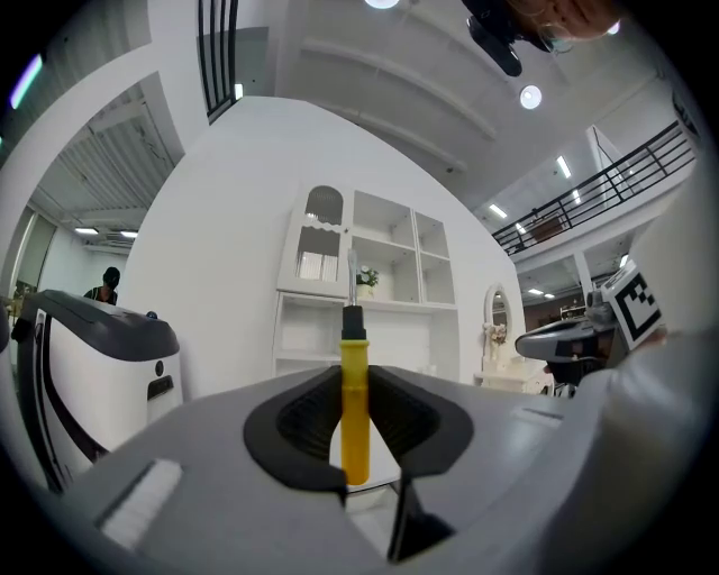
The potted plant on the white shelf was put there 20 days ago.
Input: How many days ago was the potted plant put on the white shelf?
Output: 20 days
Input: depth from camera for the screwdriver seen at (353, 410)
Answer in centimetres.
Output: 9.8
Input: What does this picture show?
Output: A wide-angle view from a gripper holding a yellow and black screwdriver upright, with a white shelving unit against a white wall and a railed upper level in a bright indoor space.
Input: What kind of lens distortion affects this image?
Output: Strong fisheye distortion, with dark corners
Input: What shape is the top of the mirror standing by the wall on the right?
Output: Rounded arch
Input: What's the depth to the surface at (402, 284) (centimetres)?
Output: 100.9
